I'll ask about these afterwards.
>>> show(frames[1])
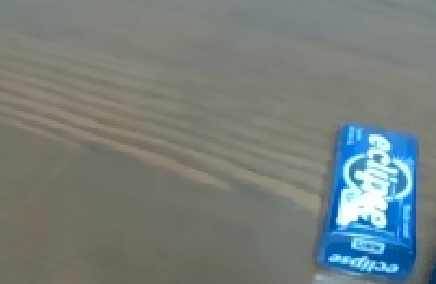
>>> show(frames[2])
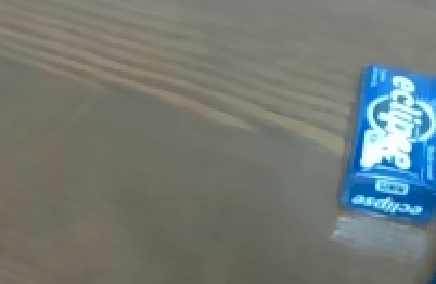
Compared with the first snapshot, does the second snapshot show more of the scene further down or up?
down
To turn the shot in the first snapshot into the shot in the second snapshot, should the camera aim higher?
no
